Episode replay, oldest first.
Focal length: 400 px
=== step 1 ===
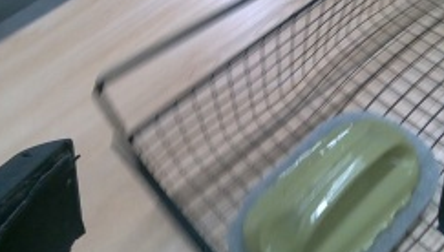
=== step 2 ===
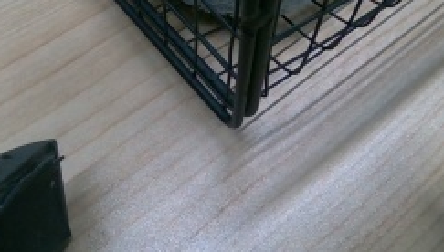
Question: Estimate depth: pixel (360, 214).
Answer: About 0.10 m.

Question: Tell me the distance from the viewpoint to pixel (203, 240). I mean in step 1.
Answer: About 0.25 m.

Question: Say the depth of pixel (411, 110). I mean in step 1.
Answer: About 0.28 m.

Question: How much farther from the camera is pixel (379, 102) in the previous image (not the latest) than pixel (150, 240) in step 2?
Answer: 0.19 m.

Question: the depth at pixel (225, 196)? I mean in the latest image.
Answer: About 0.10 m.

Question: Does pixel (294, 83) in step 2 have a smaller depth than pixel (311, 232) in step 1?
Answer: Yes.

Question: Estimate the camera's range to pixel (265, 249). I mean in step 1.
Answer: About 0.20 m.

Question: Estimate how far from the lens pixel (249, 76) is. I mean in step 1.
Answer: About 0.32 m.

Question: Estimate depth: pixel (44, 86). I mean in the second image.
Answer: About 0.12 m.

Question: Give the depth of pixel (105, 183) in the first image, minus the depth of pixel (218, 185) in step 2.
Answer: 0.19 m.

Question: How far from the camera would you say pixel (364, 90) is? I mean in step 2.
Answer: About 0.12 m.

